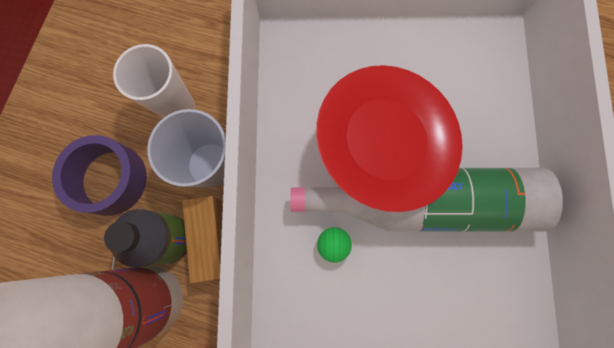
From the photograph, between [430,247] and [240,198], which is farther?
[430,247]

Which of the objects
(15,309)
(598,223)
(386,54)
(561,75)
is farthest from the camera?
(386,54)

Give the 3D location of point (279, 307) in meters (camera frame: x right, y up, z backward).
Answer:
(-0.035, -0.167, -0.487)

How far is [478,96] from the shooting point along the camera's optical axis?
1.738 feet

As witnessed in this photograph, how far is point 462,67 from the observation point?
53.8 cm

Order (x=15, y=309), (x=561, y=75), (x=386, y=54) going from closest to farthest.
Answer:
1. (x=15, y=309)
2. (x=561, y=75)
3. (x=386, y=54)

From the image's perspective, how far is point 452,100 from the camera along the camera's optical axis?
53.0 centimetres

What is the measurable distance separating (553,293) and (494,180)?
0.175 metres

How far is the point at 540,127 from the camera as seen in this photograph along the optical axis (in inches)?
19.97

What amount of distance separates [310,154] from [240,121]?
0.132m

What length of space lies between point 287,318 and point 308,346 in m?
0.042

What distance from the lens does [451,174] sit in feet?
1.426

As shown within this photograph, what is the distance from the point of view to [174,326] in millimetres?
489

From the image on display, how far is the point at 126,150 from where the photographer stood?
49.1 centimetres

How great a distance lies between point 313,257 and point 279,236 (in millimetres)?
51

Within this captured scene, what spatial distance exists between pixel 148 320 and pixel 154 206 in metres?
0.168

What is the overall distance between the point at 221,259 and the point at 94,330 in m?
0.122

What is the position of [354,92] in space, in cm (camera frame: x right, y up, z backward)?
(5.4, 9.2, -44.2)

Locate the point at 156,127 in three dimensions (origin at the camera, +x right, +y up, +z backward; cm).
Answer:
(-16.8, 5.1, -43.5)

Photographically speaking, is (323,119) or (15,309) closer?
(15,309)

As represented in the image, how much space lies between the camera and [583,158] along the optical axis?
0.425 m

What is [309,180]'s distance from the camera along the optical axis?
51.5 centimetres

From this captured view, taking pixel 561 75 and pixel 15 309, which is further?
pixel 561 75
